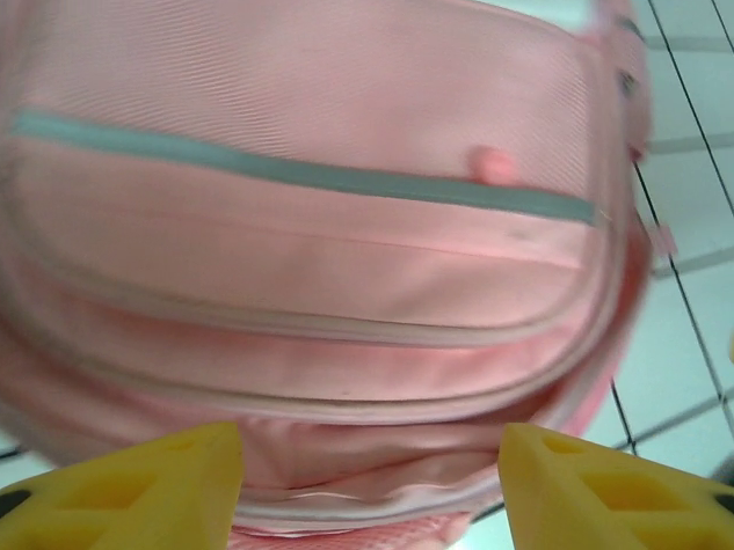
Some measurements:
[request] depth of the surface at (299, 312)
Use centimeters. Just the number.
[reply] 16.2
[request] Less than 9.7cm from the camera: is that where the surface at (478, 134) is? Reply YES or NO.
[reply] NO
[request] Estimate the distance between the camera and the surface at (240, 259). Use centimeters. Just the number.
[reply] 15.7
[request] How far away from the viewer does the surface at (239, 193) sit (centimeters)? Just the number.
[reply] 15.9
[request] distance camera the surface at (168, 440)
Use centimeters. Just the number.
[reply] 8.2
[request] Please report the distance between the lens and the surface at (182, 117). Use centimeters. Just the number.
[reply] 15.8
